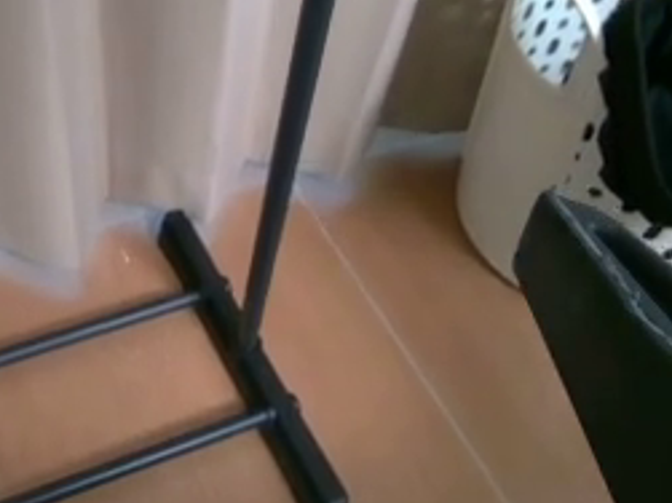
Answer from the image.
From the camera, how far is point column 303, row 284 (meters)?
1.072 meters.
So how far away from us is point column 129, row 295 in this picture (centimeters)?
101.1 centimeters.
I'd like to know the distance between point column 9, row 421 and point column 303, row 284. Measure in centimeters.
38.3 centimeters.
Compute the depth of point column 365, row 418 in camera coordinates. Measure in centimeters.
96.9 centimeters.
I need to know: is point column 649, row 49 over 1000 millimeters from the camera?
No.
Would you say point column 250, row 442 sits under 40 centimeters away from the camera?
No.
